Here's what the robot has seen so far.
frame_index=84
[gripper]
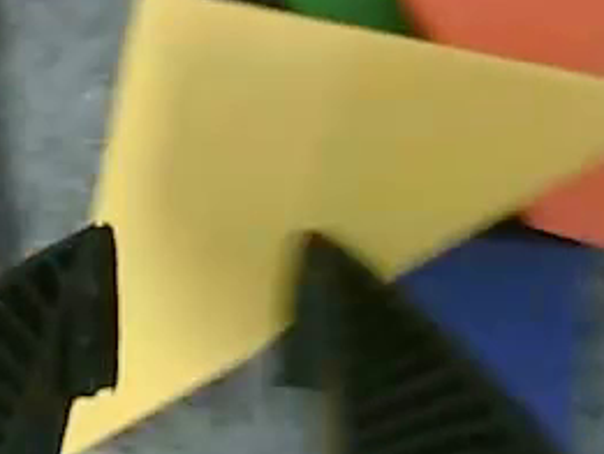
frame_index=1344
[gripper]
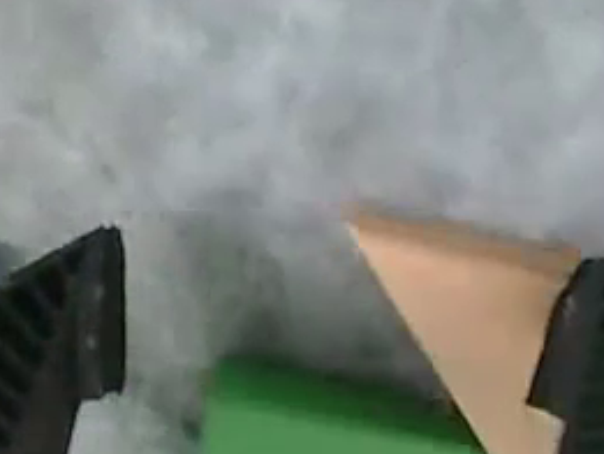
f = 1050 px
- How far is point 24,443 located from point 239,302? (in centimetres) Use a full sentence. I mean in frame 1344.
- A string stretched from point 24,443 to point 239,302 would measure 6 centimeters.
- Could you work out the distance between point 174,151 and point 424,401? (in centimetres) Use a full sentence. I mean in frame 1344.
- The real-world distance between point 174,151 and point 424,401 is approximately 5 centimeters.
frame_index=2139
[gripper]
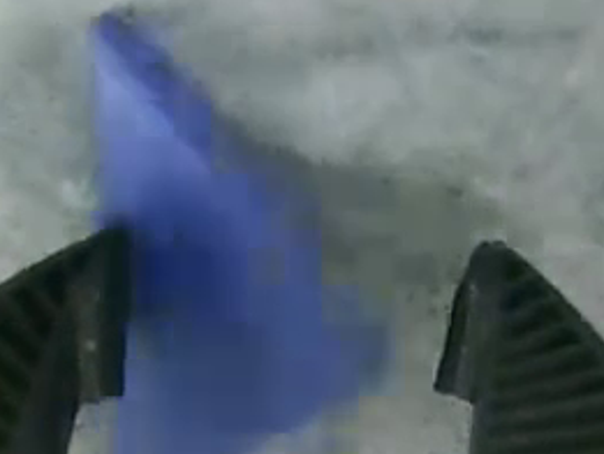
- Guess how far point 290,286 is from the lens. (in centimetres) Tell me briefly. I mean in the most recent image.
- Point 290,286 appears at a camera distance of 12 centimeters.
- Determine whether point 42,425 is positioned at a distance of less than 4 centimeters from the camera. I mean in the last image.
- no
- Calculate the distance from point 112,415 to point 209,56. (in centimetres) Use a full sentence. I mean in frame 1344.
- Measured in 3D, the distance from point 112,415 to point 209,56 is 6 centimeters.
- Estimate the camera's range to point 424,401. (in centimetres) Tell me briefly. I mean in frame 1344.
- The distance from the camera to point 424,401 is 16 centimeters.
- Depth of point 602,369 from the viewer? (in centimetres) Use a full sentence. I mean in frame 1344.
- From the look of it, point 602,369 is 11 centimeters from the camera.
